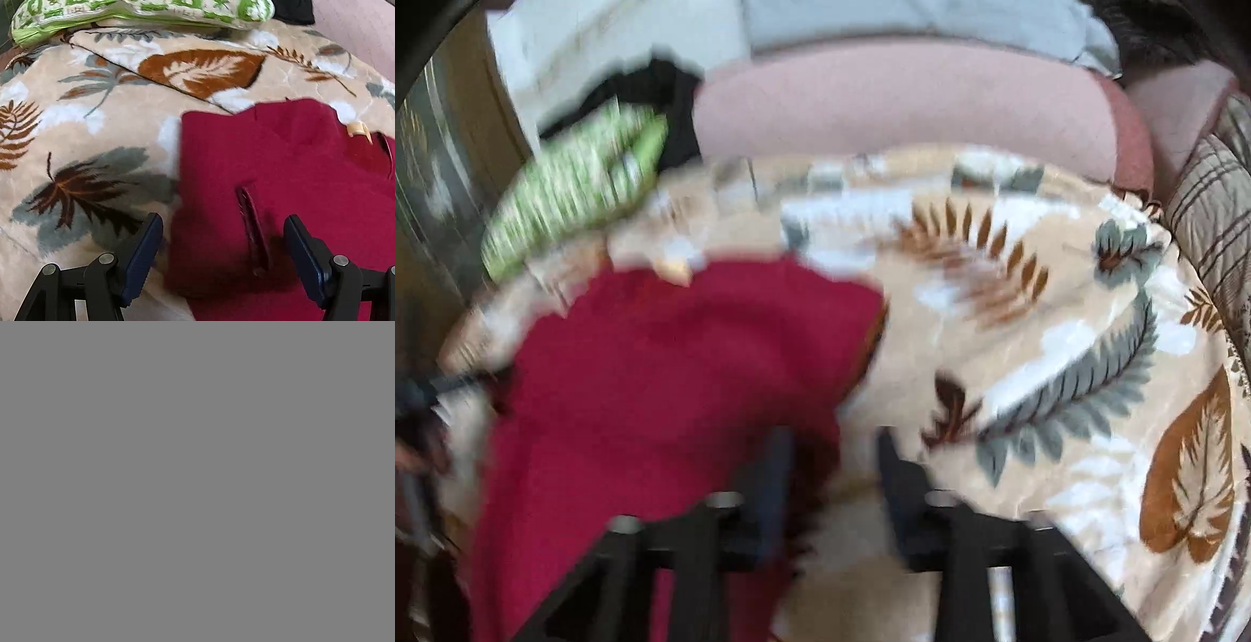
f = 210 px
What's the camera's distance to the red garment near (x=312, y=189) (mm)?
148
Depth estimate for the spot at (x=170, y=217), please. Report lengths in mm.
153
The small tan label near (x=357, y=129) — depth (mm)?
212
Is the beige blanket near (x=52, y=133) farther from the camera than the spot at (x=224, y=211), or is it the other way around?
beige blanket near (x=52, y=133)
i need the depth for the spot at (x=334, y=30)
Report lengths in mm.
292
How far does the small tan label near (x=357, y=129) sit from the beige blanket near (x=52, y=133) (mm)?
368
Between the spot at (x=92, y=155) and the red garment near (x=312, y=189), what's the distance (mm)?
195
